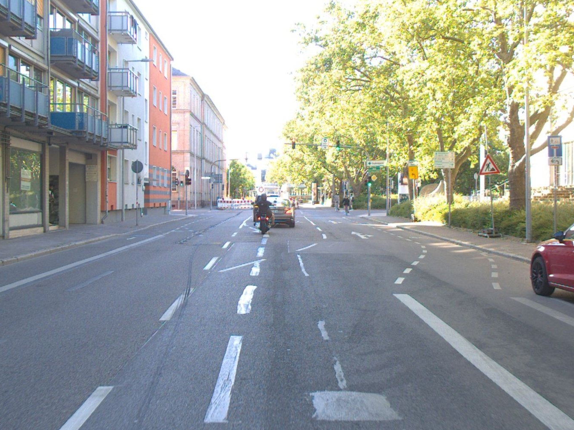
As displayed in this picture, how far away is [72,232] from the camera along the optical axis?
27.9m

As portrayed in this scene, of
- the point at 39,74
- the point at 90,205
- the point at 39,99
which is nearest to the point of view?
the point at 39,99

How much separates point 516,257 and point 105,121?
23.0 metres

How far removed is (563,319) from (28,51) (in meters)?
21.5

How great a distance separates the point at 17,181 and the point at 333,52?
20678 mm

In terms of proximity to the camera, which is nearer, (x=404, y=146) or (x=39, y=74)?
(x=39, y=74)

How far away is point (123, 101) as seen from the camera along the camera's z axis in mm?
38810

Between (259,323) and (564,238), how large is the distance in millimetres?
5350

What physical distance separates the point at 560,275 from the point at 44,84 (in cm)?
2147

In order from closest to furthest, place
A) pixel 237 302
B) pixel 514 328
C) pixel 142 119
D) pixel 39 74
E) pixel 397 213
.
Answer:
pixel 514 328 → pixel 237 302 → pixel 39 74 → pixel 142 119 → pixel 397 213

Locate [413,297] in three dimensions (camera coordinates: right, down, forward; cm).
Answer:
(197, 123, 1074)

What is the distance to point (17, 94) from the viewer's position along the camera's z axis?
19779mm

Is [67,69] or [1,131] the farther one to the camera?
[67,69]

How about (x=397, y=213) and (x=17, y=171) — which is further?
(x=397, y=213)

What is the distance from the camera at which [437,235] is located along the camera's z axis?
28.2 metres

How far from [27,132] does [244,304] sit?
56.7 feet

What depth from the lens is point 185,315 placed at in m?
8.89

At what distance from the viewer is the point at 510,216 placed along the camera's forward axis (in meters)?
26.0

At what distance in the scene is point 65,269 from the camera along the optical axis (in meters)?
15.2

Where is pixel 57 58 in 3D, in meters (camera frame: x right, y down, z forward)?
(-8.92, -5.80, 26.73)

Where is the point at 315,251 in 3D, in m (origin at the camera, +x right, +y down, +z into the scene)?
(0.78, 0.96, 19.25)

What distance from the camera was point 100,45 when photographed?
34.6m

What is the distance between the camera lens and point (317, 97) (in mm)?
42562
